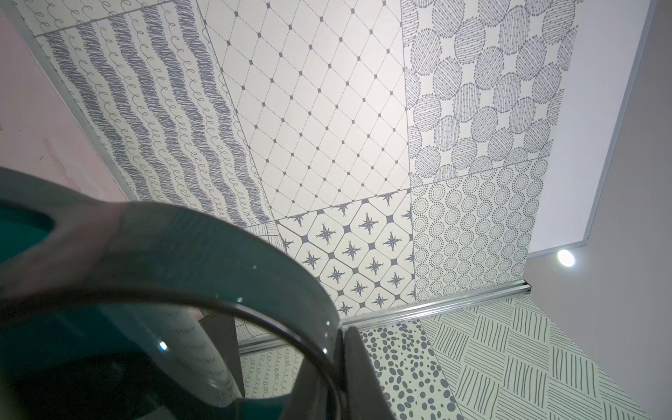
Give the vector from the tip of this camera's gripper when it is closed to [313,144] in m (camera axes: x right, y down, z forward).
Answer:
(-0.043, -0.171, 0.408)

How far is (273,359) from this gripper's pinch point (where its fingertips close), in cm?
76.9

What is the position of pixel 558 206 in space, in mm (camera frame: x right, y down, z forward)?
(676, 3, 701)

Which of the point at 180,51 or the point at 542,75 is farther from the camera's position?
the point at 542,75

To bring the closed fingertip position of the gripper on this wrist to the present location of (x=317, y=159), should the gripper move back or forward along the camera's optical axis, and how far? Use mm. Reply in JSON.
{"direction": "forward", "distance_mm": 423}

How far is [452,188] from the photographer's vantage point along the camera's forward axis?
22.71 inches

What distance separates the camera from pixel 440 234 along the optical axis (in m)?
0.637

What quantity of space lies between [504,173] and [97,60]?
85.8 centimetres

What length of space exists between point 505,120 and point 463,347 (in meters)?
0.549

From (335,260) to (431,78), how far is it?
18.03 inches

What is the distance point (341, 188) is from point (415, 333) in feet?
1.568

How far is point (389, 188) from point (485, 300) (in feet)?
1.607

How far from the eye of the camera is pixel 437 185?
57.0 centimetres

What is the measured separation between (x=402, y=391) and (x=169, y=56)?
2.747 feet

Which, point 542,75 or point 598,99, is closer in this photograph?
point 542,75

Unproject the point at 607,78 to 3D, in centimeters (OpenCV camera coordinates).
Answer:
(61.4, -26.3, 52.4)

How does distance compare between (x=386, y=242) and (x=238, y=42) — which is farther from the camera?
(x=386, y=242)

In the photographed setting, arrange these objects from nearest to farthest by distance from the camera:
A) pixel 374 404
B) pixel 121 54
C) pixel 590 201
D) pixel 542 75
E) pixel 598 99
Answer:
pixel 374 404 → pixel 121 54 → pixel 542 75 → pixel 598 99 → pixel 590 201

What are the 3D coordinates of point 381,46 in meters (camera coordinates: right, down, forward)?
(0.090, -0.274, 0.434)

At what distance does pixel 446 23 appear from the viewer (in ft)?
1.399

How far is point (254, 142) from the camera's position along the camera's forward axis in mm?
491

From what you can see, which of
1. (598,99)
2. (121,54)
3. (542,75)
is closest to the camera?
(121,54)

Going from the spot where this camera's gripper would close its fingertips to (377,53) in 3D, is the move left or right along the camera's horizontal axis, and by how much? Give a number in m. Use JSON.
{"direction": "right", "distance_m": 0.084}

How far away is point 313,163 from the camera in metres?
0.522

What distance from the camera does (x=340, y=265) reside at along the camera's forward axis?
65.8 cm

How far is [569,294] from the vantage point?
69.6 cm

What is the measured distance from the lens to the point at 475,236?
649mm
